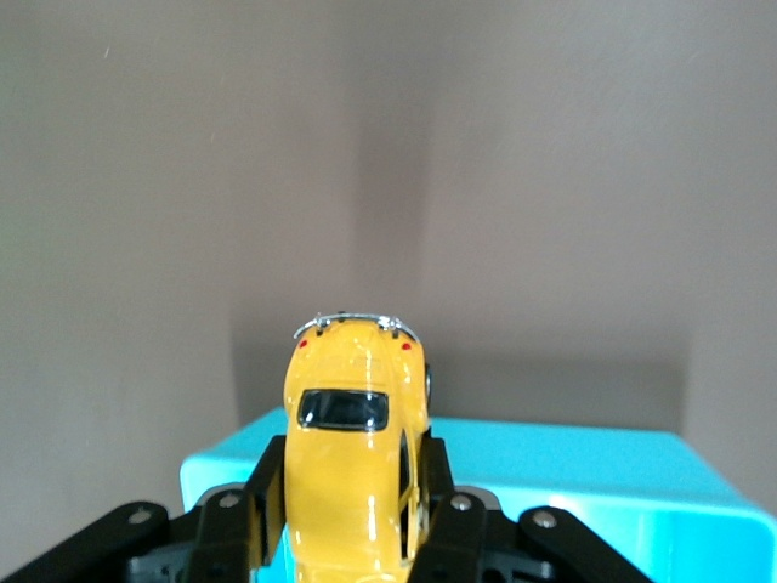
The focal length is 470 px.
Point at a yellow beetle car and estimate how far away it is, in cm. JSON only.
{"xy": [357, 377], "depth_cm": 13.5}
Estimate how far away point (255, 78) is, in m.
0.337
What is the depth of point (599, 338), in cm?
31.4
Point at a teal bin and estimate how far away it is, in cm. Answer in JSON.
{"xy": [637, 486], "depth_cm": 24.1}
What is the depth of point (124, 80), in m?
0.362
